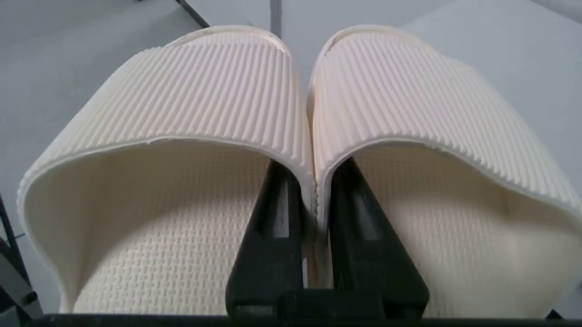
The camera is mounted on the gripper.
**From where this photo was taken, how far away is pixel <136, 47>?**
165.0 centimetres

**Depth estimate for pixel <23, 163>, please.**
130.9 centimetres

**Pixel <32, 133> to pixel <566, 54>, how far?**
187.3 centimetres

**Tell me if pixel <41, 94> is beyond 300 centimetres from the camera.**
no

